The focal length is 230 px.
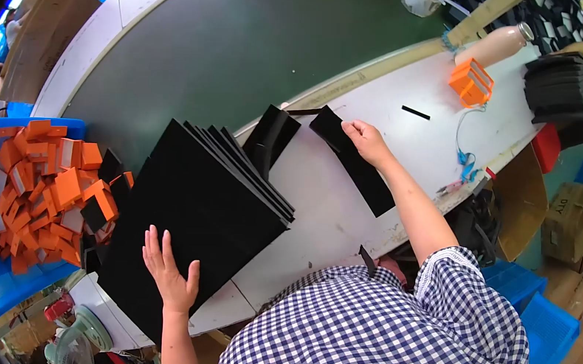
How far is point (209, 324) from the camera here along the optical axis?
0.574 m

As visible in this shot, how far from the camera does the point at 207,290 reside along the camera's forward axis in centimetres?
42.7

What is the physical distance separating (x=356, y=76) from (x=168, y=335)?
68.9cm

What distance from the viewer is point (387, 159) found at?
1.302 feet

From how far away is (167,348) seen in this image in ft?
0.955

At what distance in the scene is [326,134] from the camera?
46.1cm

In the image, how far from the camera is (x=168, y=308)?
334 mm

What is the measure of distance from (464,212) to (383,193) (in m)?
0.336

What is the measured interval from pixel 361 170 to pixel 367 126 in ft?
0.299

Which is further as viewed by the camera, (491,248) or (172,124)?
(491,248)

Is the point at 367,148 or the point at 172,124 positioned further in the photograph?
the point at 367,148

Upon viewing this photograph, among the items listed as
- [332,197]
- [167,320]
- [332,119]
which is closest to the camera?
[167,320]

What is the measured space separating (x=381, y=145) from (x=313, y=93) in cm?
20.3

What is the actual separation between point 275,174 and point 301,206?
97 millimetres

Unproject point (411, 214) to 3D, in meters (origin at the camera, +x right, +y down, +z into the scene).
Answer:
(0.210, 0.056, 0.357)

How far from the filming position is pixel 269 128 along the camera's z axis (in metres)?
0.485

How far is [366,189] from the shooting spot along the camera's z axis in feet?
1.467

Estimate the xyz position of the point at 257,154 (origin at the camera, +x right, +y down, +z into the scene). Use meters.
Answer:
(-0.074, -0.060, 0.483)

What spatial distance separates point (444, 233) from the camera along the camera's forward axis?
1.028 ft

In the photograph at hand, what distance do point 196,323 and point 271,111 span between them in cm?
67.2

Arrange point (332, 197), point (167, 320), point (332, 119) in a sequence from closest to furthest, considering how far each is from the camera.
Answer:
point (167, 320) → point (332, 119) → point (332, 197)

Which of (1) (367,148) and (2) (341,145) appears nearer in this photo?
(1) (367,148)

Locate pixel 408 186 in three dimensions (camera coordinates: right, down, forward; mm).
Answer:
(208, 6, 369)
